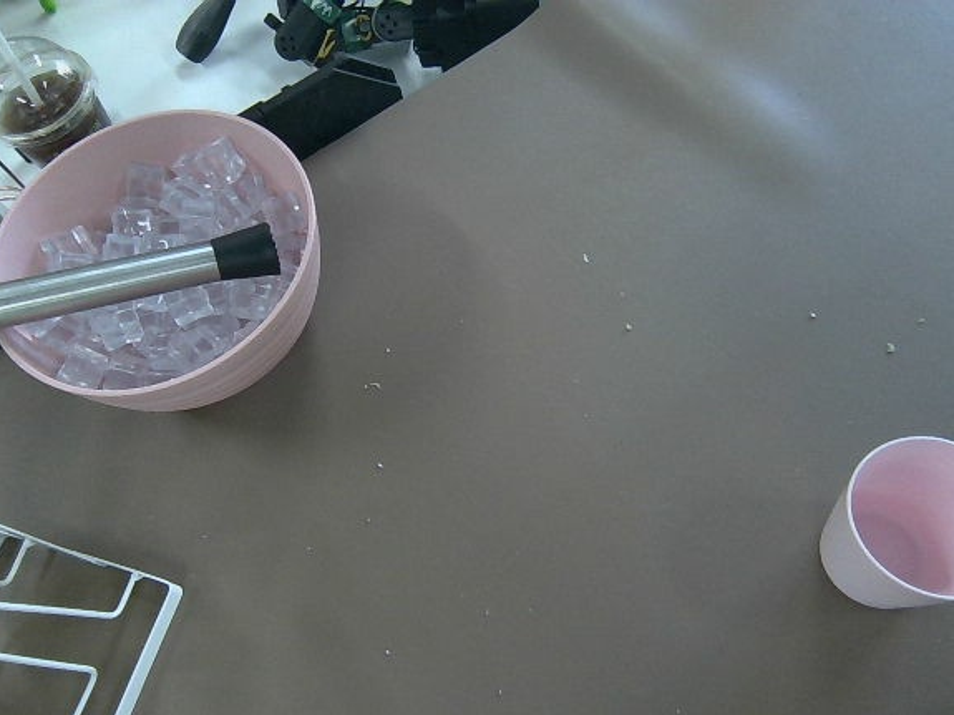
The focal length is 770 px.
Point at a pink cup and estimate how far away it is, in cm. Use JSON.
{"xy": [906, 539], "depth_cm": 42.1}
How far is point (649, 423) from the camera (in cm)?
46.9
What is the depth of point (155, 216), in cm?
50.1
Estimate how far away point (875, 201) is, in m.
0.512
